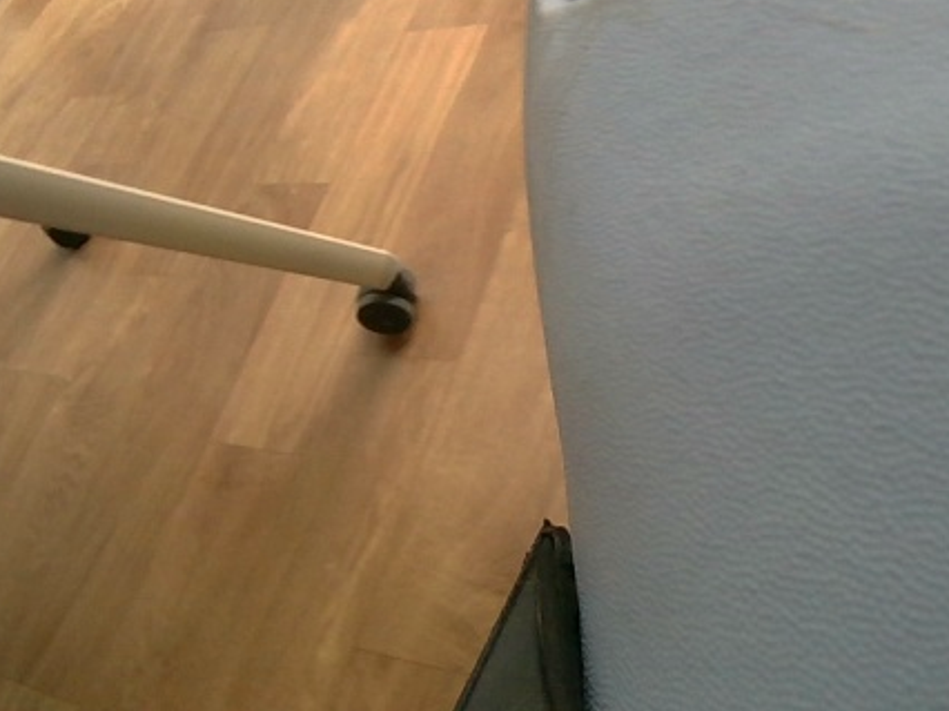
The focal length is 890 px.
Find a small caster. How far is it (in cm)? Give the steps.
Position in the image: (386, 310)
Opposite edges: (357, 304), (415, 304)
Apparent size = 415 - 357 = 58 px
Real size ~ 4.8 cm
Depth = focal length * real size / apparent size = 890 * 4.8 / 58 = 73.7 cm
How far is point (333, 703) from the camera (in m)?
0.614
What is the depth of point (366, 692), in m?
0.608
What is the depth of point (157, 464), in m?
0.802
